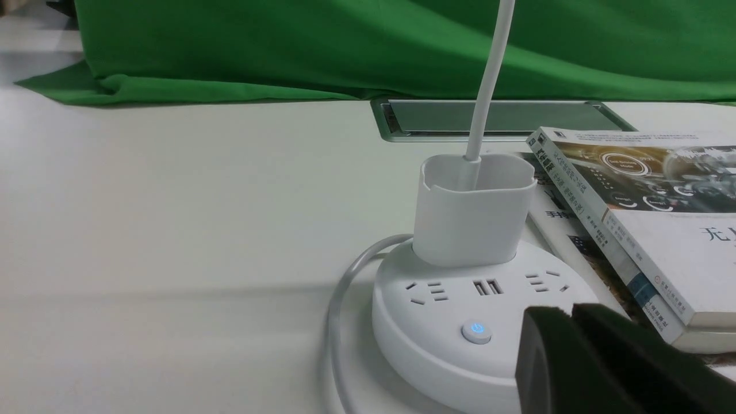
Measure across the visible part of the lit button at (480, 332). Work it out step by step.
True size ≈ 1.6 cm
Edges: (461, 329), (491, 335)
Apparent size = √((491 − 461)² + (335 − 329)²) = 31 px
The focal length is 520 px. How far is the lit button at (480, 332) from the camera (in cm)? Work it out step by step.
Depth = focal length × true size ÷ apparent size = 520 × 1.6 ÷ 31 = 26.8 cm
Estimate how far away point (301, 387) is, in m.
0.278
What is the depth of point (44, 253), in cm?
35.9
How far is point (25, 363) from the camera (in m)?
0.283
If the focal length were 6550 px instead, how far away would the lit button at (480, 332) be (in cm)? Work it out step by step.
Depth = focal length × true size ÷ apparent size = 6550 × 1.6 ÷ 31 = 338.1 cm
